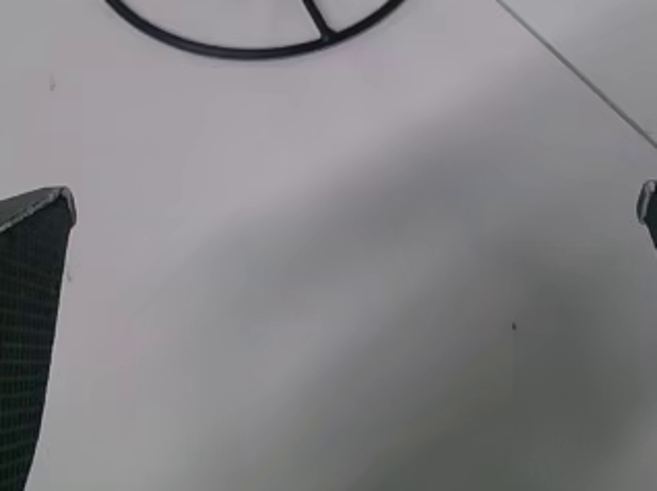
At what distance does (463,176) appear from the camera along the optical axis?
0.774 ft

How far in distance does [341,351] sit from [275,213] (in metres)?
0.04

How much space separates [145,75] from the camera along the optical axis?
9.76 inches

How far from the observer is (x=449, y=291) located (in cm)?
21.6

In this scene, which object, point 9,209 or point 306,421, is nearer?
point 9,209

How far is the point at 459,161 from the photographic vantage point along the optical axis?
0.782ft

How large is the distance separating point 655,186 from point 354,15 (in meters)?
0.17

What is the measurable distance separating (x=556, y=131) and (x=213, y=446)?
135 mm

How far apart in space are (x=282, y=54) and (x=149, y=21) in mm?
46

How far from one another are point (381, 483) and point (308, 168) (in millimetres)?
89

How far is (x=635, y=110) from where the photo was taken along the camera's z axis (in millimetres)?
252

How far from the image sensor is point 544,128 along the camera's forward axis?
247mm

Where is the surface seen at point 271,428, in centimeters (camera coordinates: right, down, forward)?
(-1.4, 4.3, 19.6)

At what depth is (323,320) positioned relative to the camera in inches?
8.27

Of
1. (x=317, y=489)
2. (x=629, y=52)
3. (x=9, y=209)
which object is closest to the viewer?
(x=9, y=209)

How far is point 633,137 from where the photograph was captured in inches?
9.72

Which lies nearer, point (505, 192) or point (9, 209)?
point (9, 209)

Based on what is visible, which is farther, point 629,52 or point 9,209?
point 629,52

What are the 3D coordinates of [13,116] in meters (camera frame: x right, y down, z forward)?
(-0.096, -0.039, 0.238)

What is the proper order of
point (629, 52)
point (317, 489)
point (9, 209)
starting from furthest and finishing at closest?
1. point (629, 52)
2. point (317, 489)
3. point (9, 209)

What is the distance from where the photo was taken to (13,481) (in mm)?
79

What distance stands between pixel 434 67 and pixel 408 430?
115 mm

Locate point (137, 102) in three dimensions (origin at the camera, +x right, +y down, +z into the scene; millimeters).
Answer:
(-59, -44, 243)
